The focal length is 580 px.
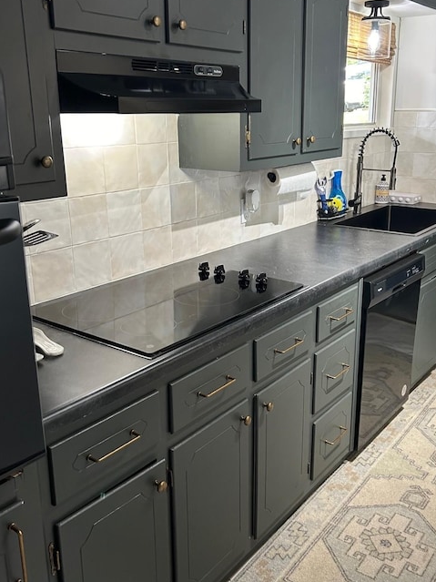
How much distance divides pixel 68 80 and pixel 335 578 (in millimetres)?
1822

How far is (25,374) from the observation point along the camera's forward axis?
3.63 ft

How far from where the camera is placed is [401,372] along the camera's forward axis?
2922mm

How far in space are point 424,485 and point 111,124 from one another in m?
1.97

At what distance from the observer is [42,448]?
1.18 meters

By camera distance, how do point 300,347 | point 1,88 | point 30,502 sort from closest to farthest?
point 1,88 → point 30,502 → point 300,347

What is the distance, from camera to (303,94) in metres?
2.39

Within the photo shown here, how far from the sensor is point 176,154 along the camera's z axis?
7.60ft

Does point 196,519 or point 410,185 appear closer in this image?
point 196,519

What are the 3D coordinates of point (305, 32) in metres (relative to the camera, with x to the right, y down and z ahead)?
(0.36, -1.05, 2.32)

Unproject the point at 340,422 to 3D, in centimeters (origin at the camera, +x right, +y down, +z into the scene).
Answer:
(53, 57, 252)

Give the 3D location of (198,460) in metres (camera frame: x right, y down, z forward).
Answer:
(-0.05, 0.49, 1.71)

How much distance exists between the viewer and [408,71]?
3.73 metres

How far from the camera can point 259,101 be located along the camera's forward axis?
75.8 inches

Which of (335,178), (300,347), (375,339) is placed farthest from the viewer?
(335,178)

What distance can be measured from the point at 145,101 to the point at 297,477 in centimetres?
151

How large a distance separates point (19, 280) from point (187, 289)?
1071mm

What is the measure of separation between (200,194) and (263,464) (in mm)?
1133

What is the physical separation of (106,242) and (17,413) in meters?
1.09

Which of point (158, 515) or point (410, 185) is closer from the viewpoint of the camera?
point (158, 515)

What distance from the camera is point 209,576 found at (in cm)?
187

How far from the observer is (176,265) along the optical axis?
240 centimetres

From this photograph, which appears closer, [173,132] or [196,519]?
[196,519]
